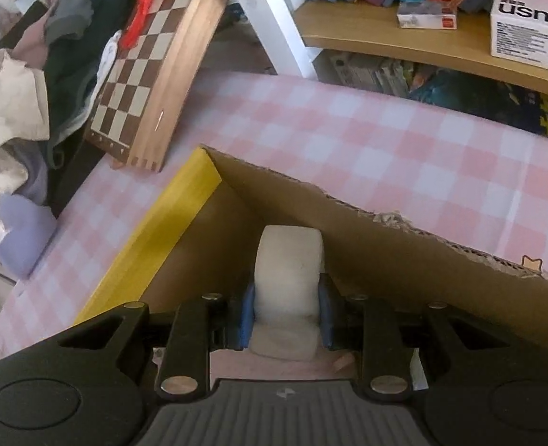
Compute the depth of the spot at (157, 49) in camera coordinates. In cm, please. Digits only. 32.1
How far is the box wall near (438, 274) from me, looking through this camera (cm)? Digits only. 11.8
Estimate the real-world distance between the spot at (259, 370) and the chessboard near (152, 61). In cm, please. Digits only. 31.0
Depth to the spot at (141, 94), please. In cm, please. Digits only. 32.7
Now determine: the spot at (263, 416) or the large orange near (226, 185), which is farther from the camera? Not in view
